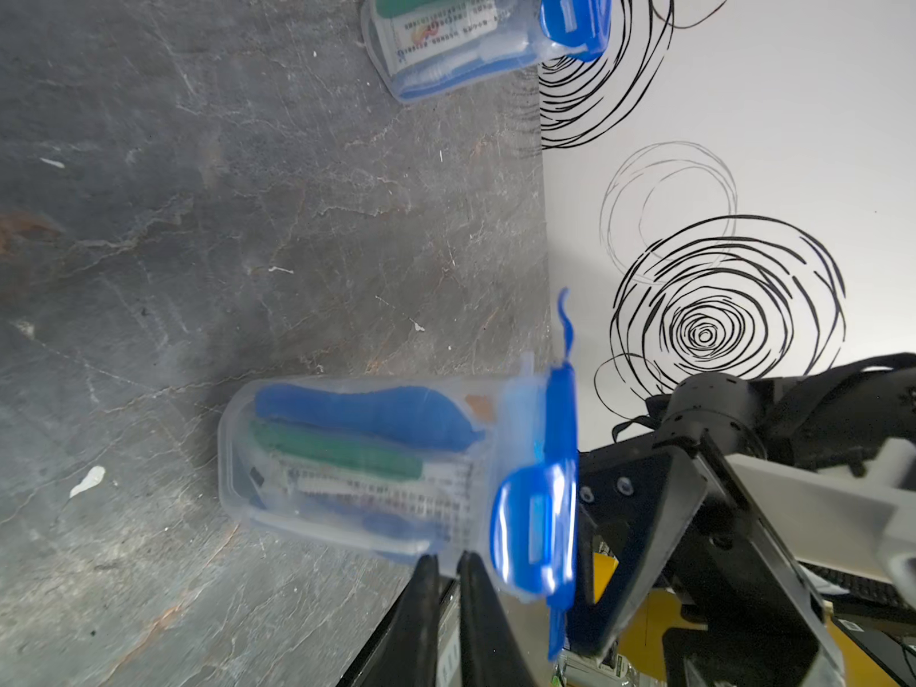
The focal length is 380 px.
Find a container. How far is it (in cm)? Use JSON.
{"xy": [438, 44], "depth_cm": 24.3}
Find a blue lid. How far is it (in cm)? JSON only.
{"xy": [587, 22], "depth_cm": 20.7}
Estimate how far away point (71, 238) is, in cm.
13.4
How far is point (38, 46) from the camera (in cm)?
12.6
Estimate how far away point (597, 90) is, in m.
0.61
